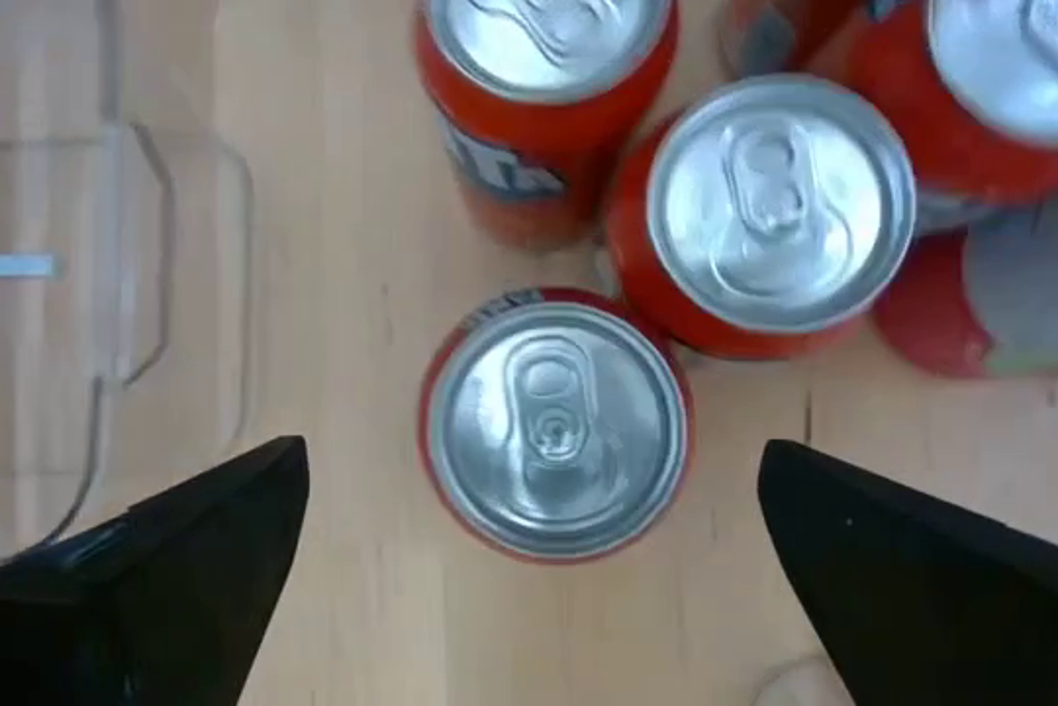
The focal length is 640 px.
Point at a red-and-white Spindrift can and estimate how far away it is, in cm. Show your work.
Location: (553, 391)
Opposite edges: (554, 289), (554, 561)
Span in the image = 561 - 289 = 272 px
Actual span: about 5.8 cm
Distance from the camera = focal length * actual span / span in the image = 640 * 5.8 / 272 = 13.6 cm
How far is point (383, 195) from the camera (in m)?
0.268
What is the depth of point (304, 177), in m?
0.272
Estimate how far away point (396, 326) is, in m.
0.264
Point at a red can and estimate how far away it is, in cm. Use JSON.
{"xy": [543, 71], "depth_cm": 14.1}
